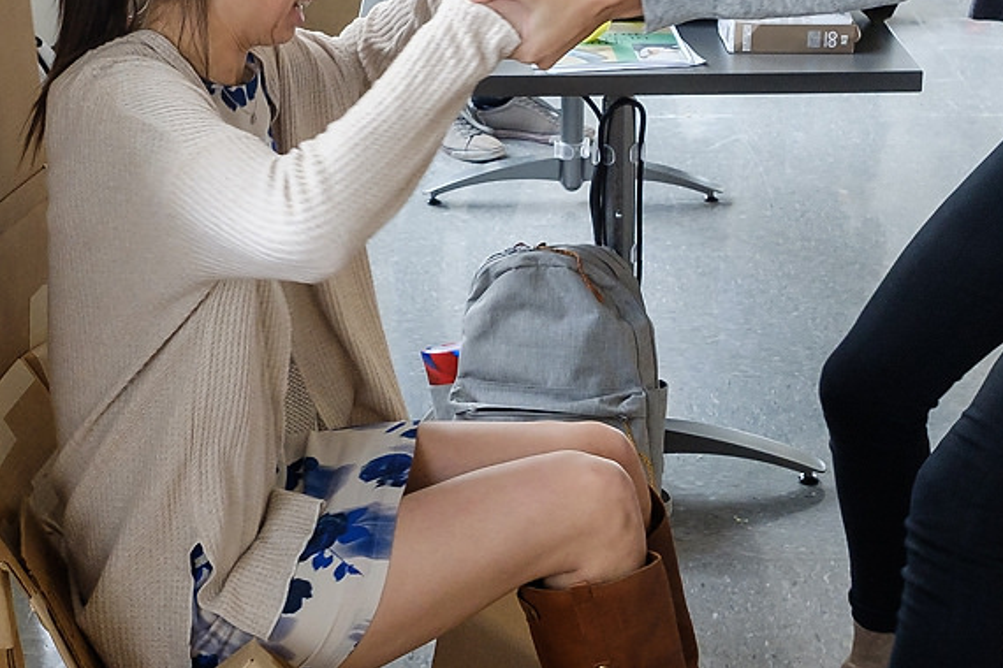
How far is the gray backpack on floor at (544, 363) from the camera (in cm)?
230.7
